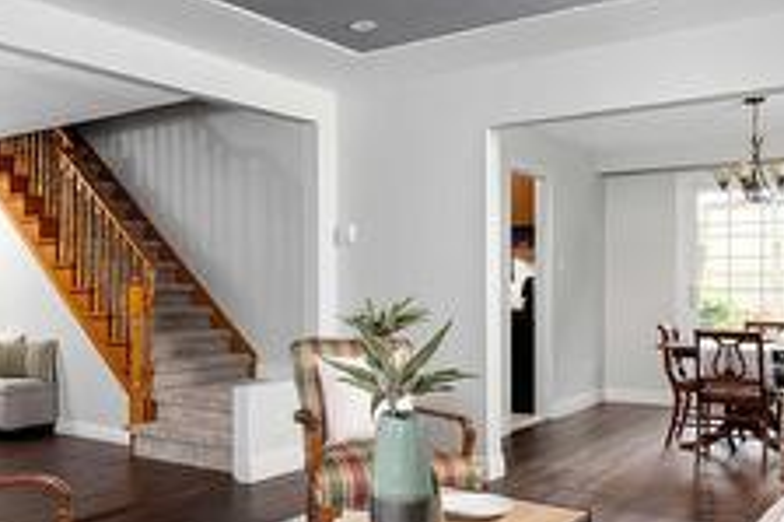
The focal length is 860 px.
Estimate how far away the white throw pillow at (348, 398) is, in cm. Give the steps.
Opposite edges: (340, 357), (352, 441)
True size ≈ 37.2 cm
Size in the image = √((352 − 340)² + (441 − 357)²) = 85 px
Depth = focal length × true size ÷ size in the image = 860 × 37.2 ÷ 85 = 376.4 cm
